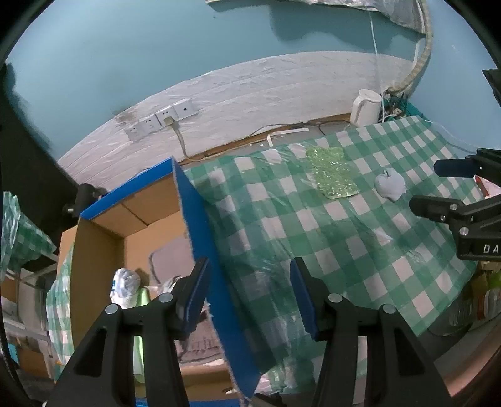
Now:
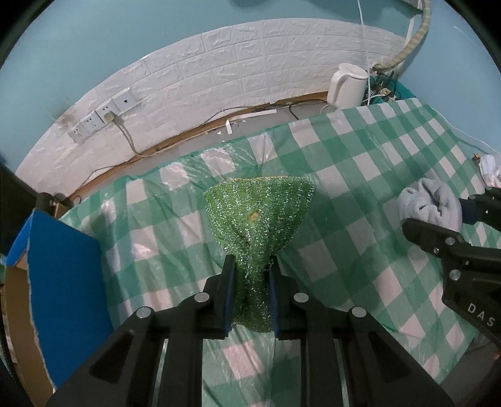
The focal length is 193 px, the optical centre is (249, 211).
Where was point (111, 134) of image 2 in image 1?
[166, 137]
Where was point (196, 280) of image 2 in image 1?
[295, 212]
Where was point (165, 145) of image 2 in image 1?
[214, 152]
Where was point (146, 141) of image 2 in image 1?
[197, 147]
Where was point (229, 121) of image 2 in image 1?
[269, 135]
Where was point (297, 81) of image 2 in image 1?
[326, 104]
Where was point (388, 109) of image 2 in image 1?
[394, 125]
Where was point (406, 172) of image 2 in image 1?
[406, 164]
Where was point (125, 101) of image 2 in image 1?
[185, 109]
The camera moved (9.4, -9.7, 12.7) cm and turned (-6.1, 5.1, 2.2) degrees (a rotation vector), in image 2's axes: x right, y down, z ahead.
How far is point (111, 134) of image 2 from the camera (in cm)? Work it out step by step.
In image 1: (166, 137)
Lens distortion: too large to triangulate
Depth by eye ≈ 58.6 cm
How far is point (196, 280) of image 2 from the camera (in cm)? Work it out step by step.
In image 1: (295, 212)
Lens distortion: too large to triangulate
Depth by eye ≈ 16.7 cm
